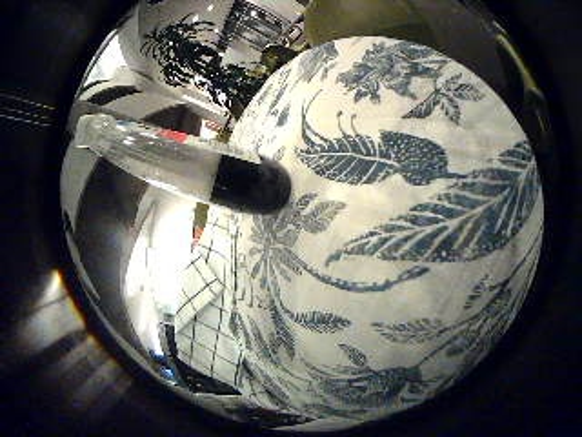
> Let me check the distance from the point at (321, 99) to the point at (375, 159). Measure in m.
0.084
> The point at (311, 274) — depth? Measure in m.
0.077
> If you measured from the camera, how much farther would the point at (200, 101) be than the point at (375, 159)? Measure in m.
3.143
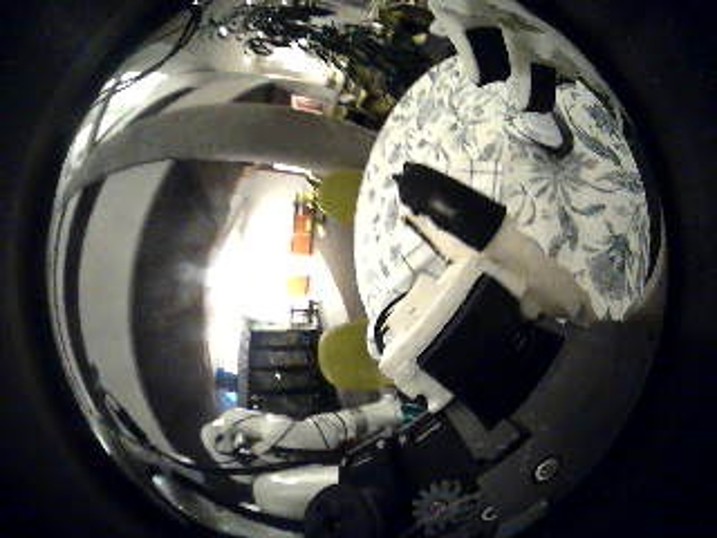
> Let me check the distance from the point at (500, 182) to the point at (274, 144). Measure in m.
1.732
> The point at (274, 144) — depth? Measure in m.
1.262
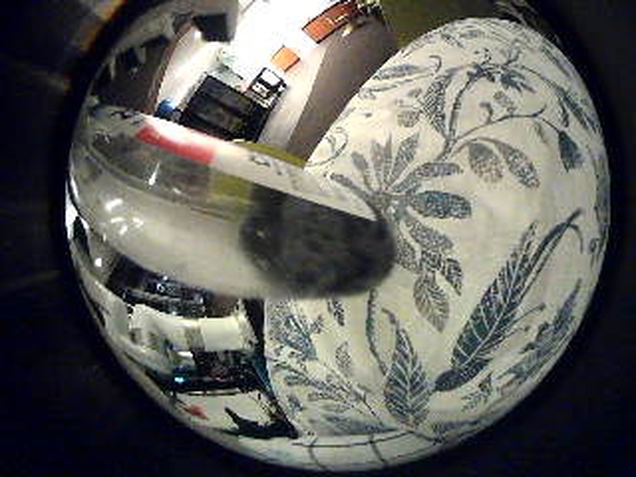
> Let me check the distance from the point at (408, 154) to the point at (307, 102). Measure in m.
2.493
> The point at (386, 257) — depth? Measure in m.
0.086
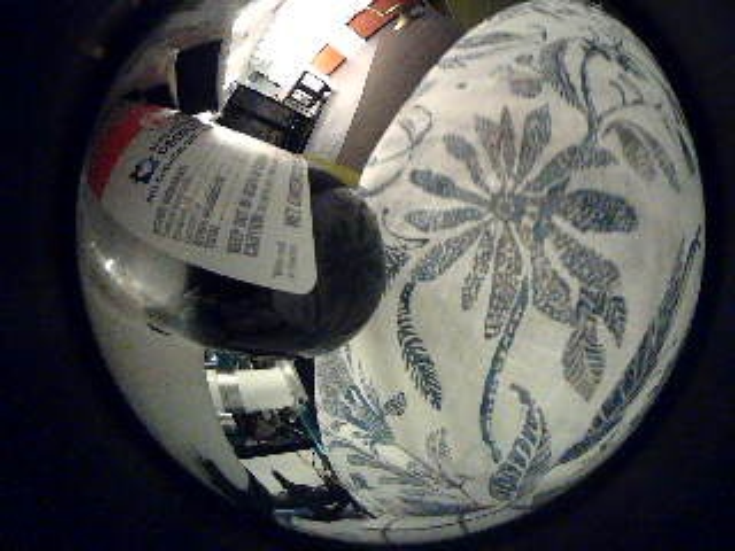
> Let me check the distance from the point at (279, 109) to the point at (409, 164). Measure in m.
3.803
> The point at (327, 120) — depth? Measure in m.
2.508
